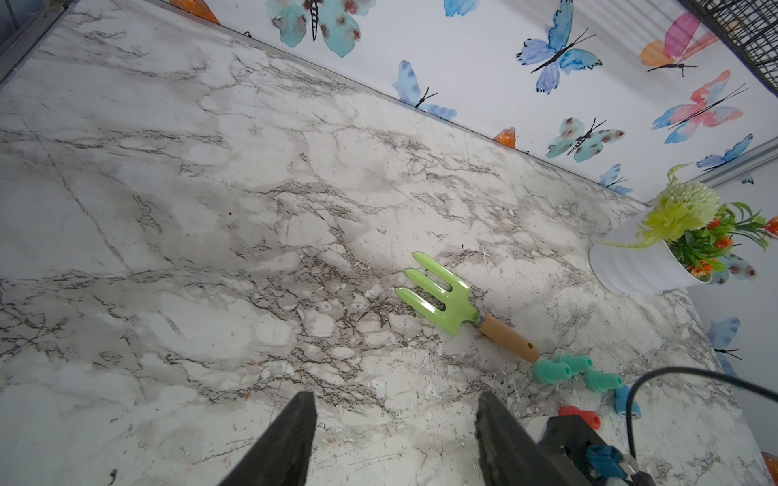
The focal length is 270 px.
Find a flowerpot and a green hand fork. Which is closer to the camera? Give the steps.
Flowerpot: at (633, 270), depth ≈ 43.3 cm
Green hand fork: at (458, 312), depth ≈ 33.3 cm
Depths: 33.3 < 43.3
Closer to the camera: green hand fork
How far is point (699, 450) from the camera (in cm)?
43.3
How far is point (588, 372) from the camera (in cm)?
38.9
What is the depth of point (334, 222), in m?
0.319
